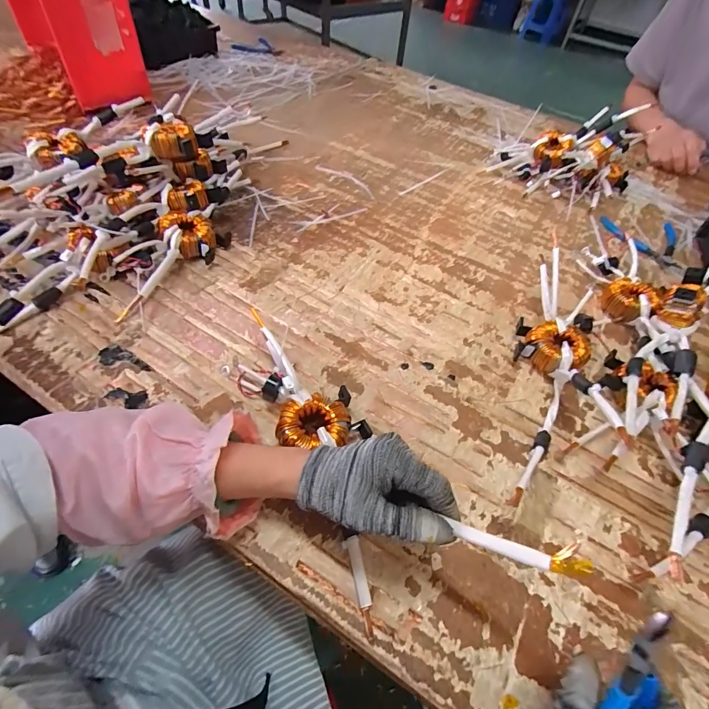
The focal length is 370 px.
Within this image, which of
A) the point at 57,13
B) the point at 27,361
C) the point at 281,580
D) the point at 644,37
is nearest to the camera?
the point at 281,580

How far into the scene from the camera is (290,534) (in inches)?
13.13

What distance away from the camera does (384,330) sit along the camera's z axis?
488 mm

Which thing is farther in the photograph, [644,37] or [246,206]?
[644,37]

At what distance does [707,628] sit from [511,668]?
18.6 cm

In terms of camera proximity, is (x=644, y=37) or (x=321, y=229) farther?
(x=644, y=37)

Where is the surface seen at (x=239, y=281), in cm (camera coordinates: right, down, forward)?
(-15.9, -10.2, 51.6)

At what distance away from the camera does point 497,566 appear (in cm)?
33.3

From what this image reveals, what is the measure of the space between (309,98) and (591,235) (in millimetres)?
697

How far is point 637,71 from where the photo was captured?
2.942ft

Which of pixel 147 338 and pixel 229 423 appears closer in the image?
pixel 229 423

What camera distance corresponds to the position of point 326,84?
943mm

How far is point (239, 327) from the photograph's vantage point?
46.6 centimetres

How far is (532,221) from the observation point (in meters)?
0.661

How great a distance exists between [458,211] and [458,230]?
5.9 cm

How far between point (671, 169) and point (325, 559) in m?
1.030

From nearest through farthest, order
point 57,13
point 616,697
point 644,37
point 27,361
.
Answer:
1. point 616,697
2. point 27,361
3. point 57,13
4. point 644,37

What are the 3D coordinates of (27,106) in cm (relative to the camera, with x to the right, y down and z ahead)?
(-62.8, -47.8, 72.4)

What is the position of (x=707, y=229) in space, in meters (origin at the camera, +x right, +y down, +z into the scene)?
(0.627, -0.222, 0.646)

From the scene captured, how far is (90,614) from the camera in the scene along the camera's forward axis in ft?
1.228

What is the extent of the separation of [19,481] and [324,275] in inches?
15.50

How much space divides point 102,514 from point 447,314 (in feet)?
1.418

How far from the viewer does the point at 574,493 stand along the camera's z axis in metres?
0.380
